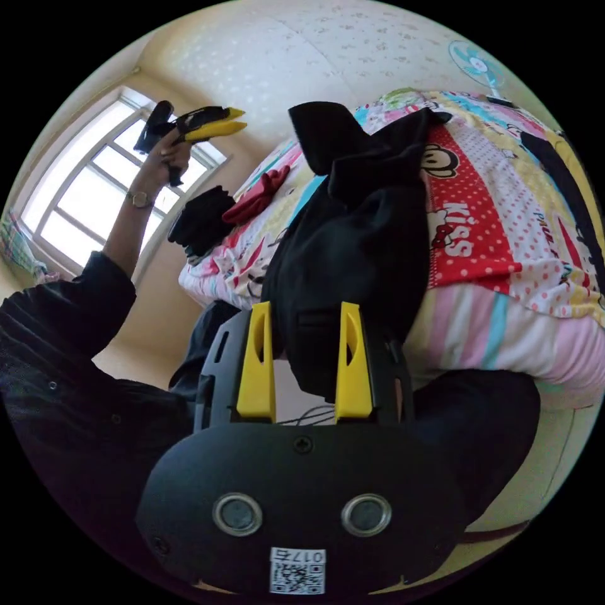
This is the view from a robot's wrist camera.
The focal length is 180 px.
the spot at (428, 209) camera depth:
182 millimeters.
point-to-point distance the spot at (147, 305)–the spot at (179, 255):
503 millimeters.
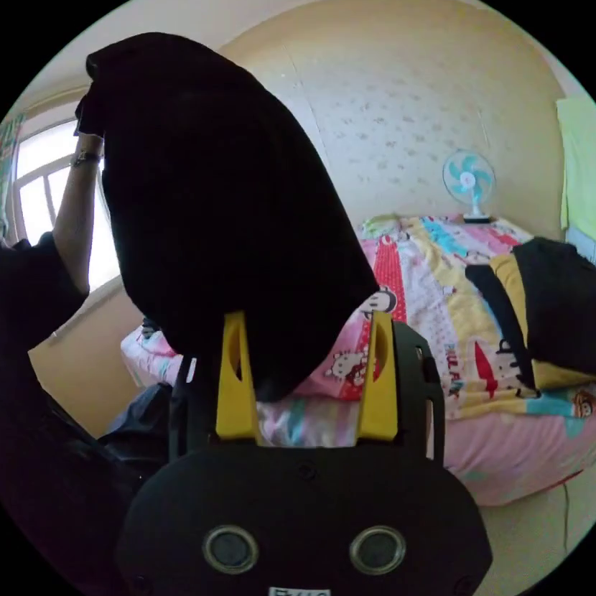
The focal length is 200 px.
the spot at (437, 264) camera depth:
594 millimeters.
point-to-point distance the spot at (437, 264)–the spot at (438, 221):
752 millimeters.
